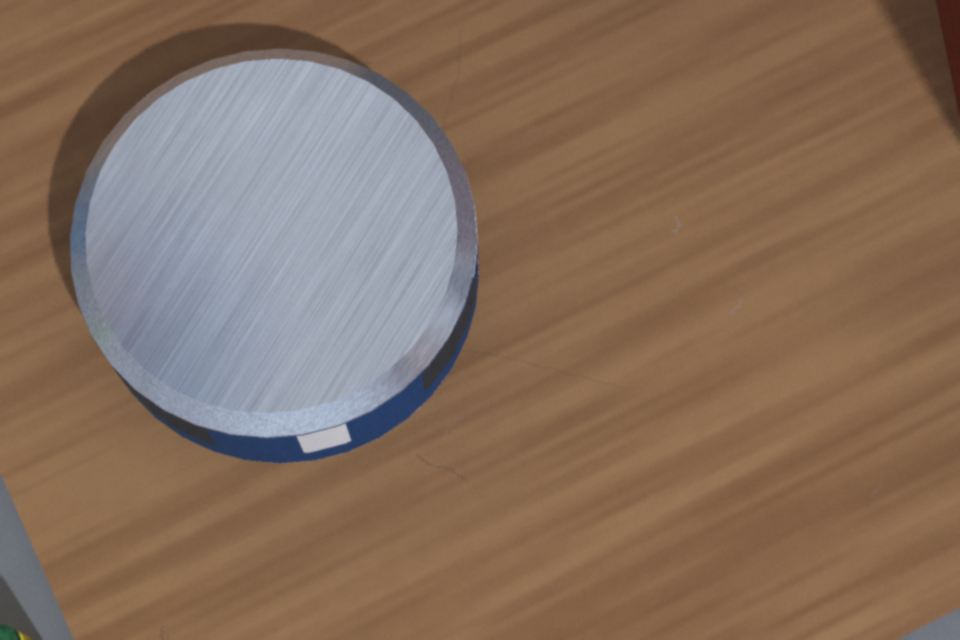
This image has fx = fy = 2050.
Measured from the camera, the can near (277, 255) is 16.6 inches away.
Measured from the camera, the spot at pixel (664, 90) is 18.4 inches away.
Measured from the camera, the spot at pixel (941, 269) is 17.9 inches away.
Measured from the camera, the spot at pixel (351, 565) is 17.3 inches away.
